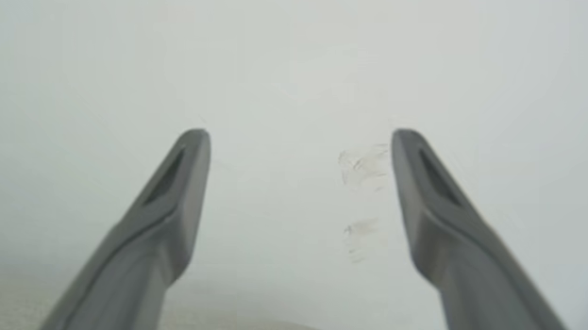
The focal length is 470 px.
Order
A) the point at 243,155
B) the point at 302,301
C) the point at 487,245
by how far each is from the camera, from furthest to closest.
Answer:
the point at 302,301, the point at 243,155, the point at 487,245

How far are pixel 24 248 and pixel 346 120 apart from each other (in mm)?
425

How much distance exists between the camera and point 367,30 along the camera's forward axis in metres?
0.503

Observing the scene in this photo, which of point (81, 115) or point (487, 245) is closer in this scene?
point (487, 245)

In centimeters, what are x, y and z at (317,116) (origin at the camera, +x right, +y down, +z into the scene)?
(2.7, -6.0, 54.7)

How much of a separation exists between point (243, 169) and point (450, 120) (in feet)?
0.865

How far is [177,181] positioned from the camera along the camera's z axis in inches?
3.59

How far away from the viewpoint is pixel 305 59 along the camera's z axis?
0.511 metres

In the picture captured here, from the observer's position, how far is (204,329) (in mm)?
417

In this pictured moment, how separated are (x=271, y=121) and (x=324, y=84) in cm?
7.6

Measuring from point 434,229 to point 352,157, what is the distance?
50.2cm

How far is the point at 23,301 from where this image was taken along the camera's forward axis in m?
0.378

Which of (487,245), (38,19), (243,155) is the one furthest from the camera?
(243,155)

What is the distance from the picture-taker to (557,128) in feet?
1.967

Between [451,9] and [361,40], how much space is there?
107 mm

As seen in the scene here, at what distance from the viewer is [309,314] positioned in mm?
698

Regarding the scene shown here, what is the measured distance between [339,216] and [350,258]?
0.075 m

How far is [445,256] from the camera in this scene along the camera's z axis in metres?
0.082

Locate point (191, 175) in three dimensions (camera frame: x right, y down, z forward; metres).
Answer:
(-0.021, 0.002, 0.093)

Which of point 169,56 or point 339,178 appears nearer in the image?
point 169,56

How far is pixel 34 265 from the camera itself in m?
0.589

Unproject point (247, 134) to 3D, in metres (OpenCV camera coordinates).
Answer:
(-0.056, -0.039, 0.547)

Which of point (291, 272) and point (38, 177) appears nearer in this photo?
point (38, 177)
